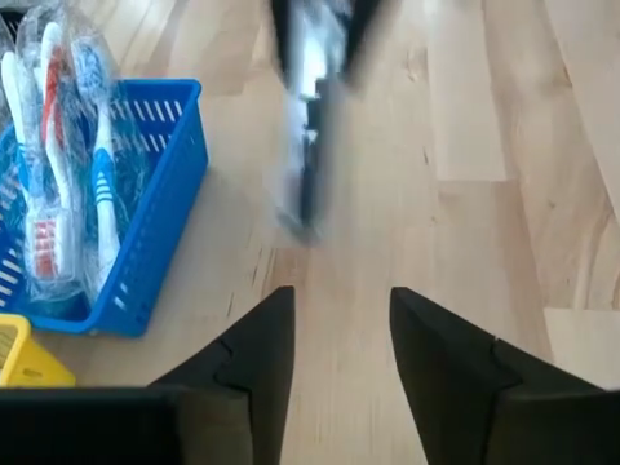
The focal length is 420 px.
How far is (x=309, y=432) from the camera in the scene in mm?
189

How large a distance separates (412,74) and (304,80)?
20.4 centimetres

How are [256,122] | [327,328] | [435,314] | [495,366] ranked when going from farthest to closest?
1. [256,122]
2. [327,328]
3. [435,314]
4. [495,366]

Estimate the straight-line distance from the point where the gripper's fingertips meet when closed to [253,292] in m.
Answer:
0.127

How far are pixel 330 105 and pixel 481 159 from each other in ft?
0.362

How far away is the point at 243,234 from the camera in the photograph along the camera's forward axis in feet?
0.822

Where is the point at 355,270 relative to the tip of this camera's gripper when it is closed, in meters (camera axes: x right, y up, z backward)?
(0.016, -0.001, -0.119)

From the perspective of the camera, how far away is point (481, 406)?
6.2 cm

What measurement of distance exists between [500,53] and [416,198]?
0.145m

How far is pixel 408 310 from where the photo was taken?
90 millimetres

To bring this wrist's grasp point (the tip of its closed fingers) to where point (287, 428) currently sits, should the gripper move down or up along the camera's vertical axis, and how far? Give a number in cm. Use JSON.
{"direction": "down", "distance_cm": 7.0}

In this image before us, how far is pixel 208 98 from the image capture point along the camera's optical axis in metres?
0.321

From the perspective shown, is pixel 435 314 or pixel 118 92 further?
pixel 118 92

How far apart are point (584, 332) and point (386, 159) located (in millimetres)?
142

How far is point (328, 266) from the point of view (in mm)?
232

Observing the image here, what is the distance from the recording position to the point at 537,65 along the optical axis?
0.294 metres

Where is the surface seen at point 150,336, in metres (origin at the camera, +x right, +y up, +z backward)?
(-0.086, -0.056, -0.223)

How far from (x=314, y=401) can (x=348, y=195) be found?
0.120 metres

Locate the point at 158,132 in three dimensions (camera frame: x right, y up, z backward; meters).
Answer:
(-0.099, 0.066, -0.273)

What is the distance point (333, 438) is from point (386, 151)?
0.171 m

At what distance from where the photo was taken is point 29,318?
0.174 m

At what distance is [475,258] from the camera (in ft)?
0.730

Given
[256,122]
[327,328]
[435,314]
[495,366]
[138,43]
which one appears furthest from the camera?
[138,43]

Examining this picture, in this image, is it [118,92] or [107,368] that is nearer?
[107,368]

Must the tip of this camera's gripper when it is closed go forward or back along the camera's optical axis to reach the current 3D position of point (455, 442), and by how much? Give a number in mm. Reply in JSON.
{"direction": "back", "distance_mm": 39}

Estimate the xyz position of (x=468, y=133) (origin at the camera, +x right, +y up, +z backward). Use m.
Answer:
(0.102, 0.063, -0.269)

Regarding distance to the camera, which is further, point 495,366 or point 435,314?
point 435,314
